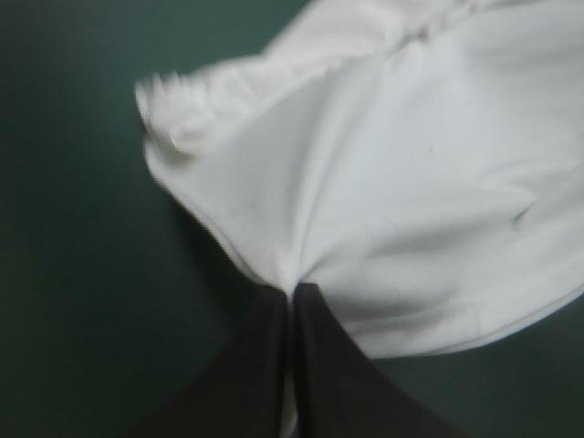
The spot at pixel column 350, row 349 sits 0.083 meters from the camera.
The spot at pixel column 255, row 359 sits 0.080 meters from the camera.
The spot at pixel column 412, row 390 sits 0.314 meters from the camera.
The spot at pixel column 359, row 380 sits 0.074 meters from the camera.
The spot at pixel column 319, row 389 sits 0.071 meters from the camera.
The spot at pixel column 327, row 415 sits 0.063 meters from the camera.
